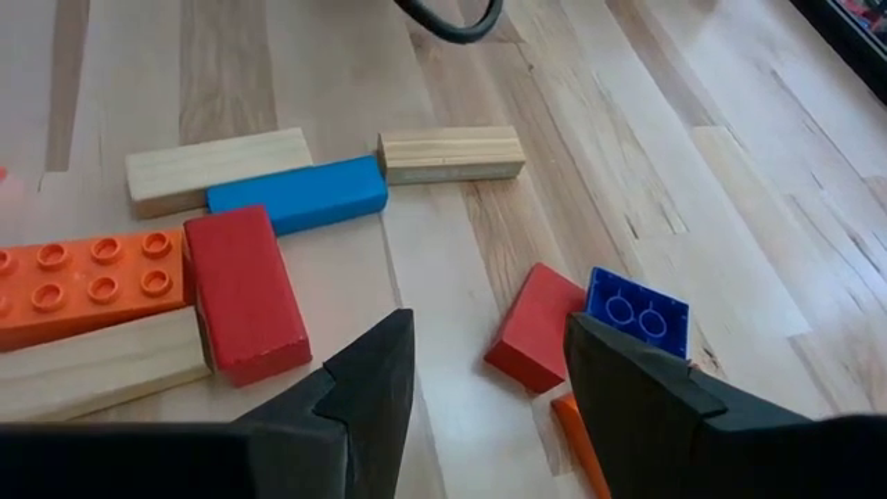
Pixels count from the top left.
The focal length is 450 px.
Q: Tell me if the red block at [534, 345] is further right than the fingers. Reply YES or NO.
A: YES.
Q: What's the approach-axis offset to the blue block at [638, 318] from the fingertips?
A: 81 millimetres.
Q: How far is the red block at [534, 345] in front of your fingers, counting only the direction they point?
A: 60 millimetres.
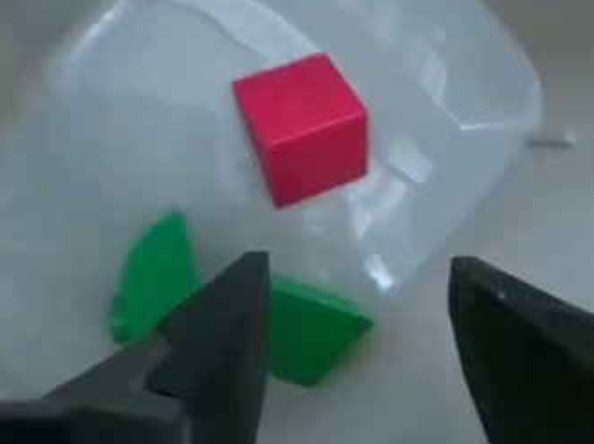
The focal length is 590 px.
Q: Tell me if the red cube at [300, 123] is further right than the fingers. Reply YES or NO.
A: NO.
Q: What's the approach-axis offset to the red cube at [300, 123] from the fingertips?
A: 58 millimetres.
